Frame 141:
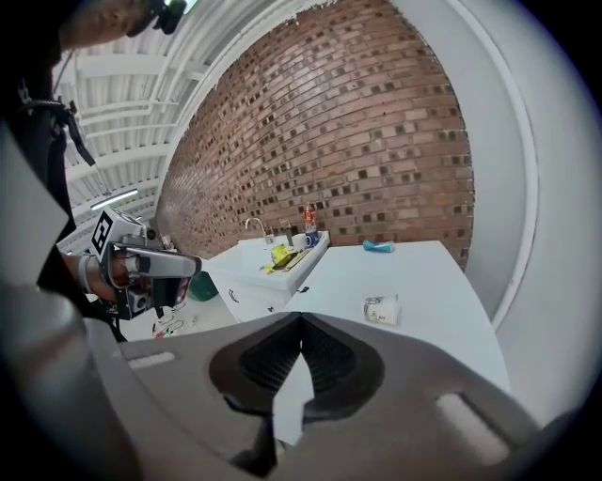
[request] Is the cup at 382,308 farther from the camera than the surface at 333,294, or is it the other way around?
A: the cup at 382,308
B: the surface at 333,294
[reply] B
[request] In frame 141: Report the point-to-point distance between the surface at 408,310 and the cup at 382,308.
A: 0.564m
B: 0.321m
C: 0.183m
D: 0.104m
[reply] D
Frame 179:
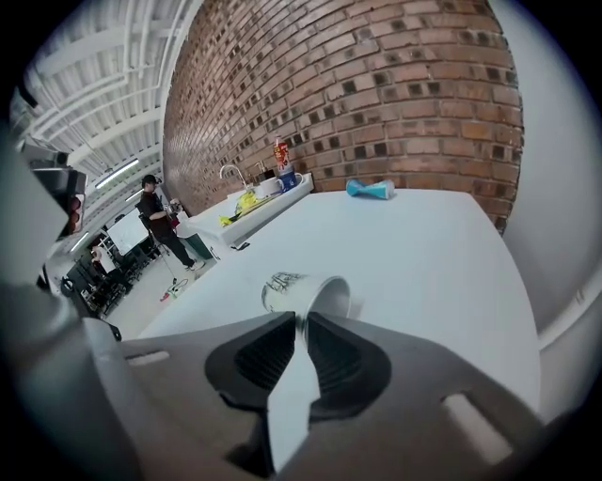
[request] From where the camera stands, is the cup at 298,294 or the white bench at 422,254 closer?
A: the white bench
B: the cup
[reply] B
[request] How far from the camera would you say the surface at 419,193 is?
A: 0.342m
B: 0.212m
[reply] A
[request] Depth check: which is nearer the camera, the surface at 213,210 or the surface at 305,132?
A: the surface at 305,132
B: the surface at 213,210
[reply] A
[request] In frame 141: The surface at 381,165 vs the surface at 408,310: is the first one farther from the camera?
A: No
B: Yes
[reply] B
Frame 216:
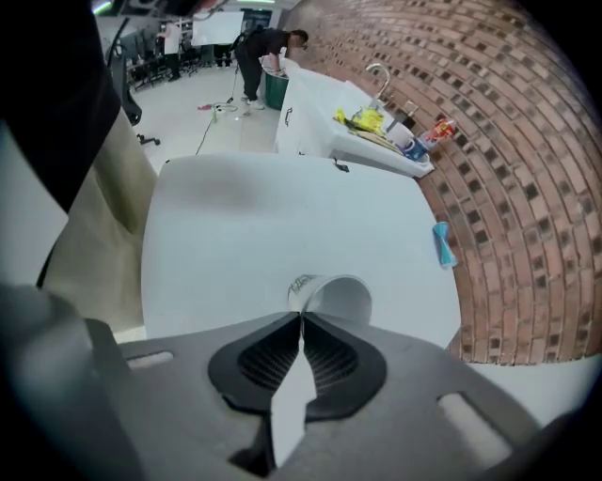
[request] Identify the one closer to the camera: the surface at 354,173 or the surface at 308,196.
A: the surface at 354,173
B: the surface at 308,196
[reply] B
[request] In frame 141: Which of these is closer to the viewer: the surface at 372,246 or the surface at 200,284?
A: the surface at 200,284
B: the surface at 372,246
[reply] B
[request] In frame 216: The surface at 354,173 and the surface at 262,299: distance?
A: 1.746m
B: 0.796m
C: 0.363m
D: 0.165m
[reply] C
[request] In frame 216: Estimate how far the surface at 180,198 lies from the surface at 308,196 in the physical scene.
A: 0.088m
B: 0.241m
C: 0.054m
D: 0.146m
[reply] B
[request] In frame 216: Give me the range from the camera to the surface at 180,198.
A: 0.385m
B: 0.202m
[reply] B
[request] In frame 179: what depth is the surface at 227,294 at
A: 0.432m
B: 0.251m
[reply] B
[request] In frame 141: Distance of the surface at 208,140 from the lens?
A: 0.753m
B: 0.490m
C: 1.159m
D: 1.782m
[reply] C
